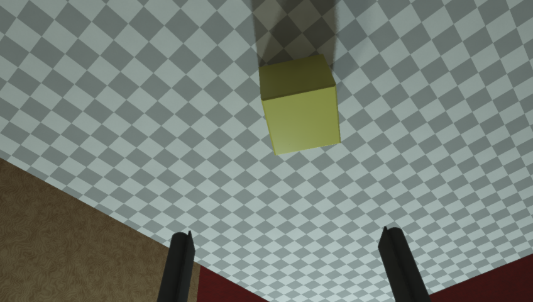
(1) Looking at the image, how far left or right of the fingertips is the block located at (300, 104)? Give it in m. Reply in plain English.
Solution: The horizontal offset in the image from the tool tip to the block located at (300, 104) is 0.011 metres to the right.
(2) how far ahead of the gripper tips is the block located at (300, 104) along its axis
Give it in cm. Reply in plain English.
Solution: For the fingertips to be even with the block located at (300, 104), the arm must advance 7.4 centimetres.
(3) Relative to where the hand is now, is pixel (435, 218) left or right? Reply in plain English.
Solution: With respect to the fingers, pixel (435, 218) is located on the right.
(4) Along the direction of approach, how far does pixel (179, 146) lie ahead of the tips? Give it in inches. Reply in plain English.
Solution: Looking down the gripper's axis, the fingertips are behind pixel (179, 146) by 4.4 inches.
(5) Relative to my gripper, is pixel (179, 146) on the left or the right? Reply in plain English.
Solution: From the hand's current position, pixel (179, 146) is to the left.
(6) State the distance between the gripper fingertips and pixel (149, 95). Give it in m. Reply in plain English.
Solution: Distance from the claw tips to pixel (149, 95) is estimated at 0.140 metres.
